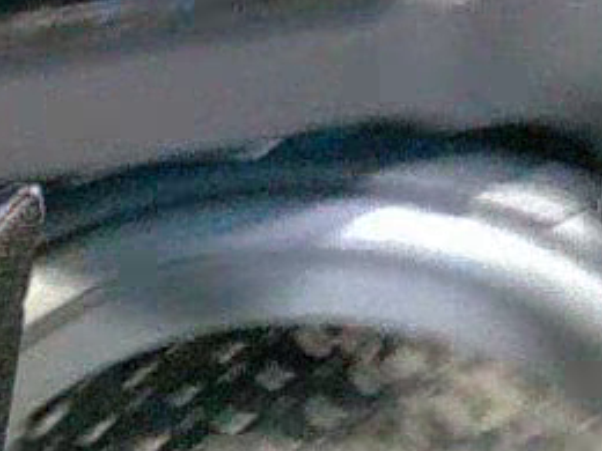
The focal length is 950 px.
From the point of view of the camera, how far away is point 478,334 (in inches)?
21.33

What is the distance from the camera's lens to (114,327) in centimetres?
50.6

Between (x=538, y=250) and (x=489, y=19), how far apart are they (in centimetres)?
13.6

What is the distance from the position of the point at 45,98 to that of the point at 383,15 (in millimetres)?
158

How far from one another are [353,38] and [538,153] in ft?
0.429

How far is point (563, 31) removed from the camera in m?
0.441

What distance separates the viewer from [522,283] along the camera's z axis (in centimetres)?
52.7

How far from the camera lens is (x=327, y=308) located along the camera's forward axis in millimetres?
539

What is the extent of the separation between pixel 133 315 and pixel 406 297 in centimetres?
15.2

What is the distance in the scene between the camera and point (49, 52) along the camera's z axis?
39.2 centimetres

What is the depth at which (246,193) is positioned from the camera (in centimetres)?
51.7

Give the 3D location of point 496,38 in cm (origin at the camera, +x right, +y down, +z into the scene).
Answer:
(9.1, -8.9, 44.4)

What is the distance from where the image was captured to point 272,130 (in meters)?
0.452

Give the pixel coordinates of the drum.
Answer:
(288, 405)

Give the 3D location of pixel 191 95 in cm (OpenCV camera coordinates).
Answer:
(-5.1, -6.0, 42.8)
